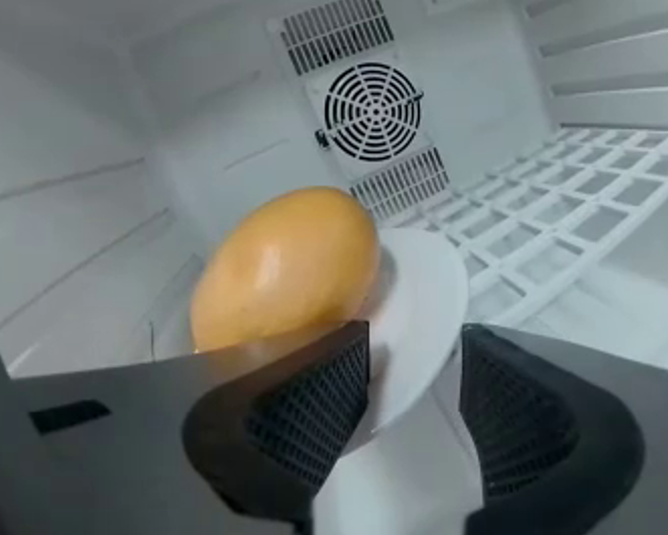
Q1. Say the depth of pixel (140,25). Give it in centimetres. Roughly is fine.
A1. 17 cm

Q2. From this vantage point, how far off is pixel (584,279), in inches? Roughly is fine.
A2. 11 in

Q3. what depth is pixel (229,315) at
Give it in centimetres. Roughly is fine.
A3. 13 cm

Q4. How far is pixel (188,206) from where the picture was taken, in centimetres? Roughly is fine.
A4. 25 cm

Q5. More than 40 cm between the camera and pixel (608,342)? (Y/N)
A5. N

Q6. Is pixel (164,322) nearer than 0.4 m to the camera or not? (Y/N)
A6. Y

